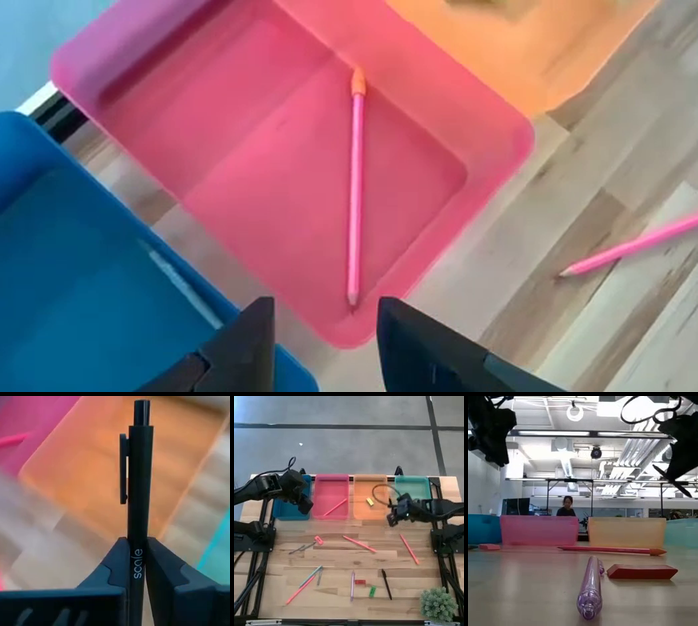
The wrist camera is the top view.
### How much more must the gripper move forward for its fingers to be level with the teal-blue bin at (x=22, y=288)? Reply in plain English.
Still 17 cm.

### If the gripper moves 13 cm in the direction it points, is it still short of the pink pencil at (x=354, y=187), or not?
yes

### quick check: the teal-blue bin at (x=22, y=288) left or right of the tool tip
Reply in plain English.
Pretty sure it's left.

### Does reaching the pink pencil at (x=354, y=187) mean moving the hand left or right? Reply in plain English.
Right, as far as I can tell.

